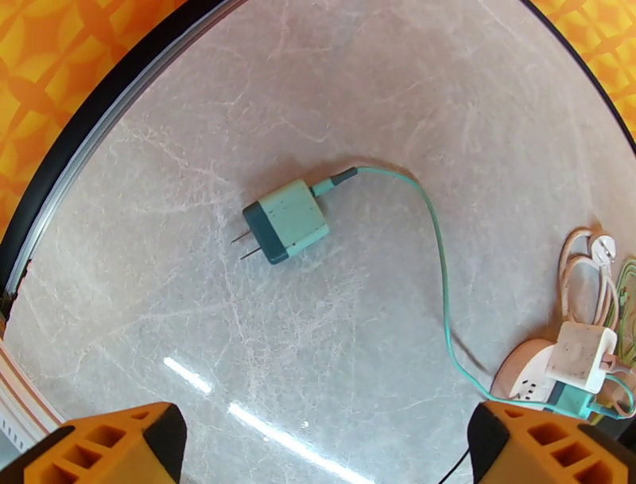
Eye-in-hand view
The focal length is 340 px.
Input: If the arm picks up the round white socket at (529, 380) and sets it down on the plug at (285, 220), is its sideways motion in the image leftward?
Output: yes
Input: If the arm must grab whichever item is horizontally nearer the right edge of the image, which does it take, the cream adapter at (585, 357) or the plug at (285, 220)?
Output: the cream adapter
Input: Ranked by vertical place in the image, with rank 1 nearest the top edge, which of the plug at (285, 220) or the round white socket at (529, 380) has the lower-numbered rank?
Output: the plug
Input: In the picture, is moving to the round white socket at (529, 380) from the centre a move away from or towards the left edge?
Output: away from
